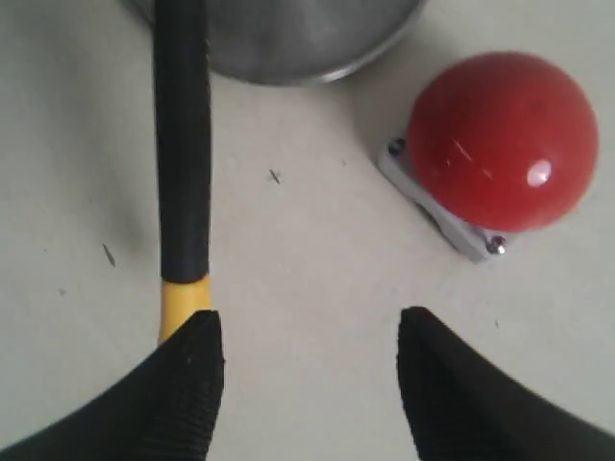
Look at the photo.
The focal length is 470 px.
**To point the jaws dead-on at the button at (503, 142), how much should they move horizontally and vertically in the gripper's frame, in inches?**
Move the gripper 3.4 inches right and 1.1 inches up.

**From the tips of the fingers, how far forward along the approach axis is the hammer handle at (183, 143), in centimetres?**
7.9 centimetres along the approach axis.

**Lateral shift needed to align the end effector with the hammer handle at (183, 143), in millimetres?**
Around 48 millimetres left.

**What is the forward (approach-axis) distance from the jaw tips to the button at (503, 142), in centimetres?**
10.7 centimetres in the pointing direction.

